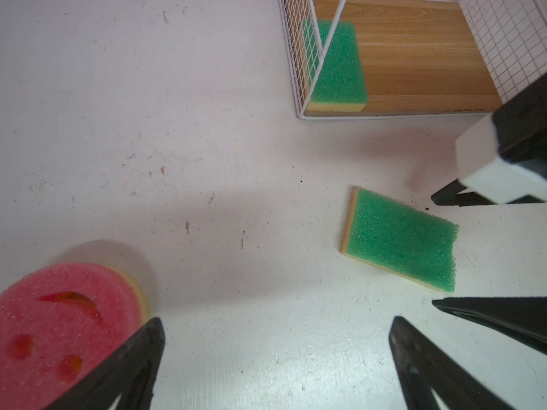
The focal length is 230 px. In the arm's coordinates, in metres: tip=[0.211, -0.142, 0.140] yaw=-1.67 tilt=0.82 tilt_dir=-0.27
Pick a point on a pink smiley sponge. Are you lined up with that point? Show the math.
Pink smiley sponge: at (51, 337)
Where the gripper would land if lowered vertically: (251, 306)
Gap right in the image ≈ -0.140 m
Gap up in the image ≈ -0.015 m
Image right, in the arm's axes = (cos(yaw), sin(yaw)) = (cos(-1.67), sin(-1.67)) = (-0.099, -0.995)
Image up, in the arm's axes = (-sin(yaw), cos(yaw)) = (0.995, -0.099)
Move = gap right * image right + gap up * image up = -0.140 * (-0.099, -0.995) + (-0.015) * (0.995, -0.099) = (-0.001, 0.141) m
Goal = tip + move = (0.211, -0.142) + (-0.001, 0.141) = (0.210, -0.001) m
Length of the move = sqrt((-0.001)^2 + 0.141^2) = 0.141 m
Lined up (within 0.02 m)? 0.141 >= 0.02, so no
